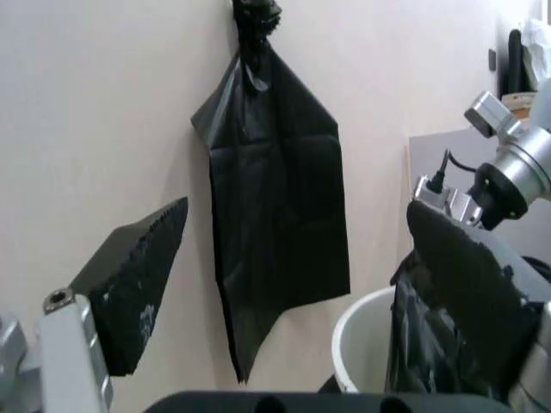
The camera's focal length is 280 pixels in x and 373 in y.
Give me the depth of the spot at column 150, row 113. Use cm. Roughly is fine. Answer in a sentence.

The camera sees the spot at column 150, row 113 at a depth of 35 centimetres.

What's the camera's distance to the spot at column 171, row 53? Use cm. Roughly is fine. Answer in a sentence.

Relative to the camera, the spot at column 171, row 53 sits at a depth of 36 centimetres.

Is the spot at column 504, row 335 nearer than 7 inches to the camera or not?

Yes

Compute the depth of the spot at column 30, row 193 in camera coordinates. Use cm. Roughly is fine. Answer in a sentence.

The distance between the lens and the spot at column 30, row 193 is 27 centimetres.

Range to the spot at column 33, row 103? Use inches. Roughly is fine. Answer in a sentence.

The spot at column 33, row 103 sits 11 inches from the camera.

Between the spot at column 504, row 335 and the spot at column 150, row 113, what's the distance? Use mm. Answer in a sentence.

From the spot at column 504, row 335 to the spot at column 150, row 113 it is 365 millimetres.

